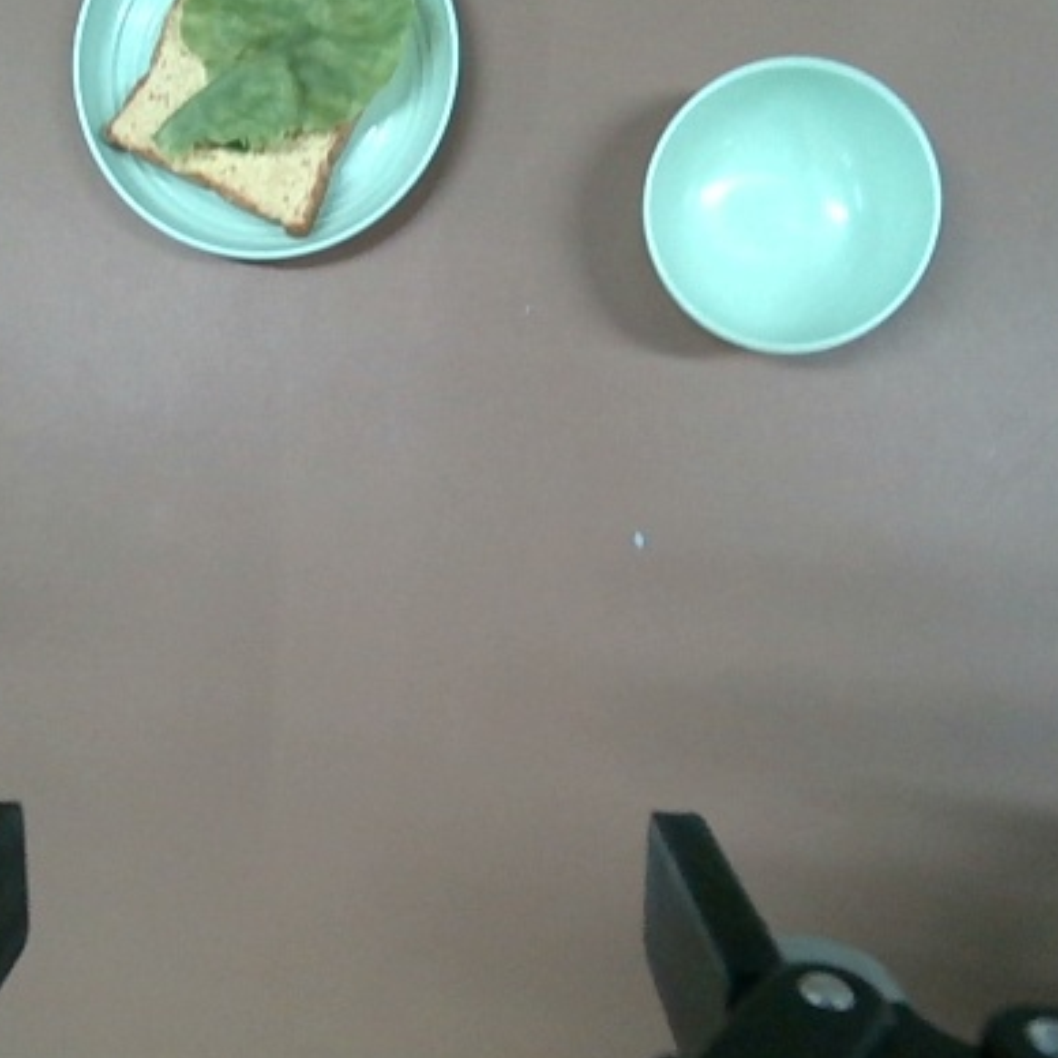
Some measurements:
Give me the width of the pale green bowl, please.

I'd estimate 13.5 cm.

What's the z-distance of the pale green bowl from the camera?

Somewhere near 52.6 cm.

